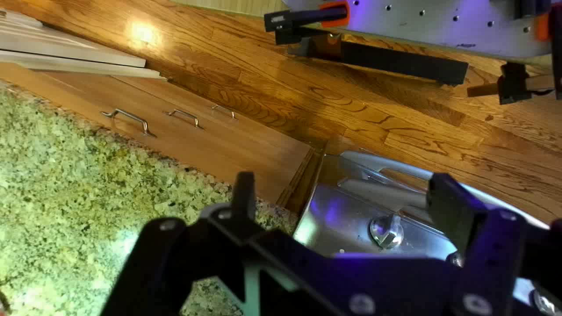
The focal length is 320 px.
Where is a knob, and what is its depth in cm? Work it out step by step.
Pixel: (386, 231)
Edge pixels: (382, 216), (390, 248)
Apparent span = √((390 − 382)² + (248 − 216)²) = 33 px
True span ≈ 4.8 cm
Depth = focal length × true span / apparent span = 320 × 4.8 / 33 = 46.5 cm
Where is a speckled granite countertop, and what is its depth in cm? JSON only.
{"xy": [84, 189], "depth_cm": 55.6}
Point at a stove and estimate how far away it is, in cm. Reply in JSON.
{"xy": [336, 219], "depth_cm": 49.7}
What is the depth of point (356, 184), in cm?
55.6
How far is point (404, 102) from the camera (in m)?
1.400
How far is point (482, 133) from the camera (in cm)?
135.9
